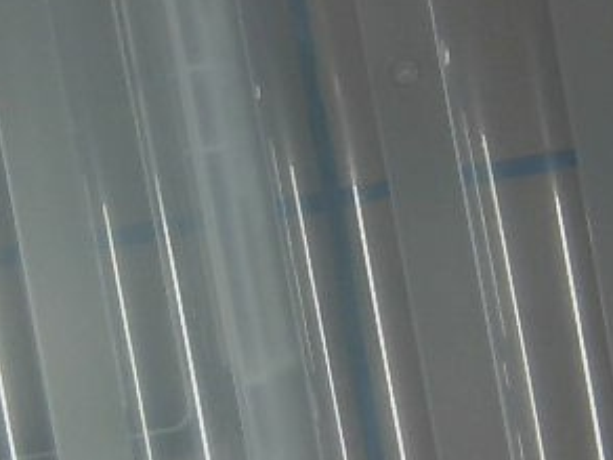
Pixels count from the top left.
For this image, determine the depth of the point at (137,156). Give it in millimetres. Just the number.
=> 493
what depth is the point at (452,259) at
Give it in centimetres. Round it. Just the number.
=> 51
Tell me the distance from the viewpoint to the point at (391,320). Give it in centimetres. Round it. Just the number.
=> 51
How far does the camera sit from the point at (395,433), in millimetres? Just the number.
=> 520
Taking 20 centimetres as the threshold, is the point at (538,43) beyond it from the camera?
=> yes
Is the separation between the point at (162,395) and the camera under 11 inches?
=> no
